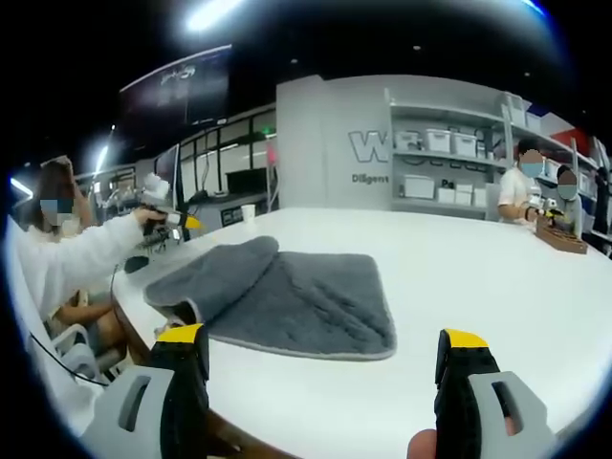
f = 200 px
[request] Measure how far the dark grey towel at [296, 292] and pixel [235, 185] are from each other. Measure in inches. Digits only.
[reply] 154.8
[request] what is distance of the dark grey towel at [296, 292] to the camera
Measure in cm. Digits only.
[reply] 35.9
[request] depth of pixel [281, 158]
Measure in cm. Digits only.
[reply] 290.4
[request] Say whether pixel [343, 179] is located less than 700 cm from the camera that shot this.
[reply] yep
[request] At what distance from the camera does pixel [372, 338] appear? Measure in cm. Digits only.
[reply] 23.5
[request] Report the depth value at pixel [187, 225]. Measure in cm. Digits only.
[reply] 43.6
